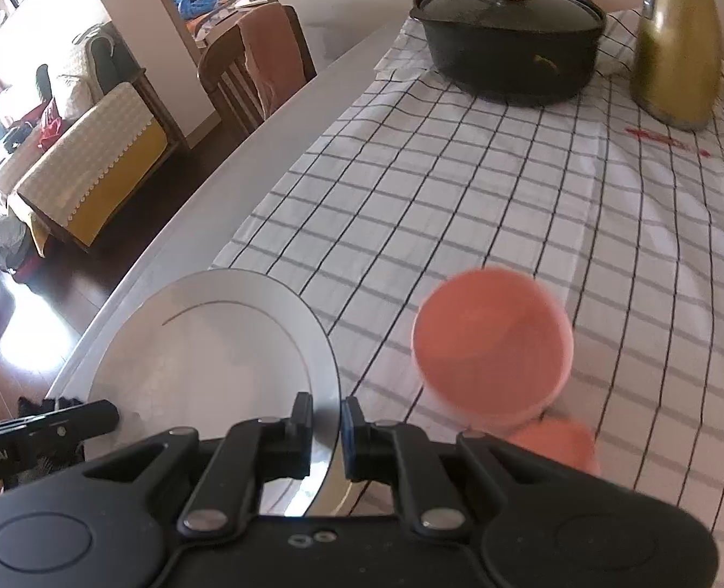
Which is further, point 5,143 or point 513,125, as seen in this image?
point 5,143

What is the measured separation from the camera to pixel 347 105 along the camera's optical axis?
542mm

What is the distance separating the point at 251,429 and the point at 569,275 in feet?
1.062

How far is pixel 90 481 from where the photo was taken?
0.178 ft

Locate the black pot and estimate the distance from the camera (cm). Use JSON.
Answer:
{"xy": [508, 56], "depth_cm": 39.6}

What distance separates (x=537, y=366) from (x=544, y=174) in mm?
232

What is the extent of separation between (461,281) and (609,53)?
0.581 metres

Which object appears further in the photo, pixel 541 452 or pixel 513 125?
pixel 513 125

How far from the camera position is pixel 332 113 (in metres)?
0.539

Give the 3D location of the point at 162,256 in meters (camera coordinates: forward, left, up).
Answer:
(0.451, 0.243, 0.049)

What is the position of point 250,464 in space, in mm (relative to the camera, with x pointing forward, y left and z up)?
(71, 21, -33)

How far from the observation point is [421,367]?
25.5cm

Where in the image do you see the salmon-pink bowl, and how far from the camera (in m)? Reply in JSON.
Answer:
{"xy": [491, 342], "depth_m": 0.304}

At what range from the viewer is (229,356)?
0.590 ft

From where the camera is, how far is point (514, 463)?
76 mm

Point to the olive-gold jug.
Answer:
(675, 51)

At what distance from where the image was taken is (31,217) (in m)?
1.352

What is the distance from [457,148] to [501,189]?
8.3cm

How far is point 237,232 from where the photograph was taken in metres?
0.440
